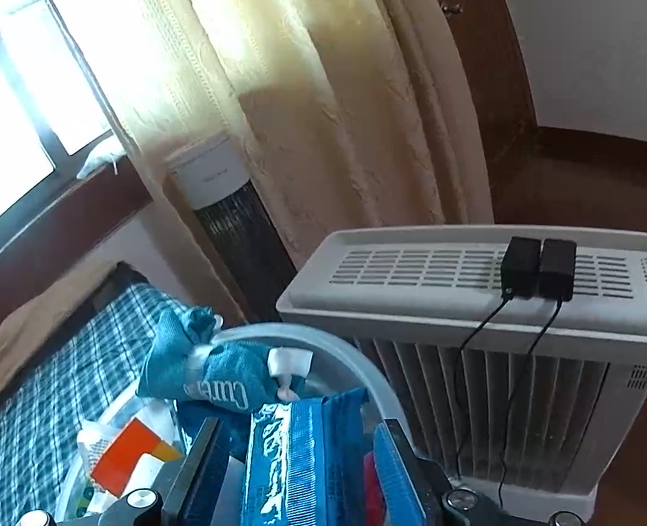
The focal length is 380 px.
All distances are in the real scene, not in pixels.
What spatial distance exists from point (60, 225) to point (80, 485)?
0.531m

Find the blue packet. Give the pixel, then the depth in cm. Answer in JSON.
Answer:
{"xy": [291, 496], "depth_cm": 11.2}

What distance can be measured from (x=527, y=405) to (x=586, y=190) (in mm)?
1620

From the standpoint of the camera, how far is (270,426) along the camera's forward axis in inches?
5.70

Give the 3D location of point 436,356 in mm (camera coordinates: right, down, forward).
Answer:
(148, 116, 463)

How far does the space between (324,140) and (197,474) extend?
80.9 centimetres

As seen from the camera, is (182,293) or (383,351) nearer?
(383,351)

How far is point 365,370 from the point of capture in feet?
0.576

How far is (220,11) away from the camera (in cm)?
62.1

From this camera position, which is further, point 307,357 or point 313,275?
point 313,275

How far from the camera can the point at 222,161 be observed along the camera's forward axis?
0.566m

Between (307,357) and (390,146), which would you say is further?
(390,146)

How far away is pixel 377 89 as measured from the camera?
33.57 inches

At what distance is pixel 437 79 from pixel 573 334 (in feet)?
2.913

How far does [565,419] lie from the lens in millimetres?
438

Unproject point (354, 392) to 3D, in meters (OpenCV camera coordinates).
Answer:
(0.014, 0.057, 0.159)

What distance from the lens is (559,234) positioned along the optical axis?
0.433 meters

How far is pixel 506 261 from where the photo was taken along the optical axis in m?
0.380

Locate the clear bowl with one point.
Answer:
[359,367]
